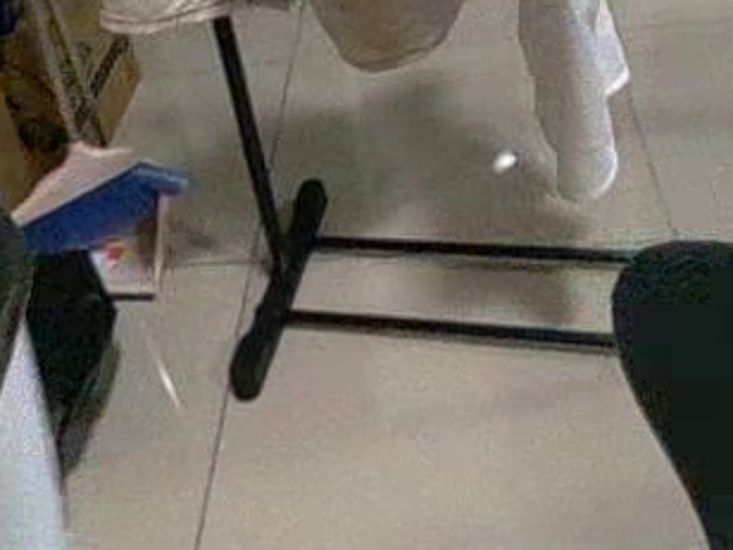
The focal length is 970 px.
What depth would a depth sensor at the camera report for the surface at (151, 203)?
1227 mm
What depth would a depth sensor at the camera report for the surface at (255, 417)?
1045 mm
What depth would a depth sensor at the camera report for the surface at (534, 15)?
906 mm
